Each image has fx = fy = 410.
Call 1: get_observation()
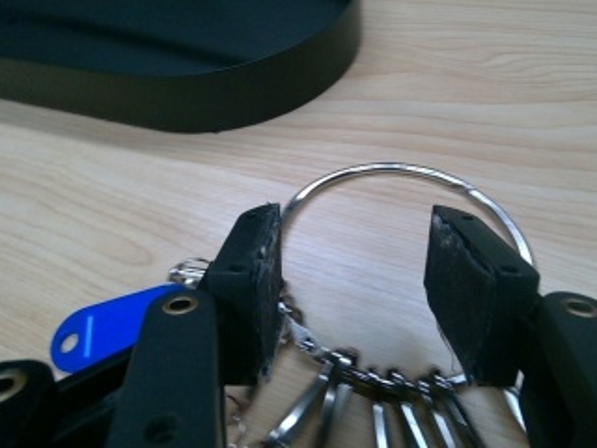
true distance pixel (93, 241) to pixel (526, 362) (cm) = 14.9
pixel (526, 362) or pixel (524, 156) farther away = pixel (524, 156)
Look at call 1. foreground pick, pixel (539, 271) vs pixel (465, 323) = pixel (465, 323)
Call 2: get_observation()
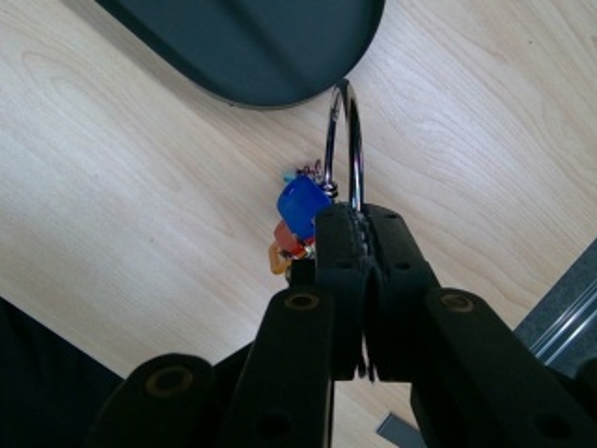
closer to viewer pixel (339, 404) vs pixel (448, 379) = pixel (448, 379)
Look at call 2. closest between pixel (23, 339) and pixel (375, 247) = pixel (375, 247)
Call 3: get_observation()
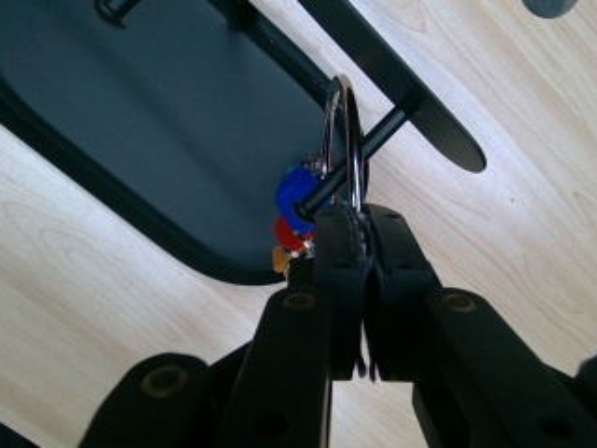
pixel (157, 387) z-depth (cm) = 5.7
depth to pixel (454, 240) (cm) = 31.0
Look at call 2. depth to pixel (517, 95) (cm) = 29.7
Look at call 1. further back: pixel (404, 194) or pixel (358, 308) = pixel (404, 194)
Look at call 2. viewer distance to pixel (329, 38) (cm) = 27.5
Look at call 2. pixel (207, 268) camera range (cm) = 29.7
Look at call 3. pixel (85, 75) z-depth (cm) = 27.5
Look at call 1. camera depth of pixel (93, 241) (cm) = 15.8
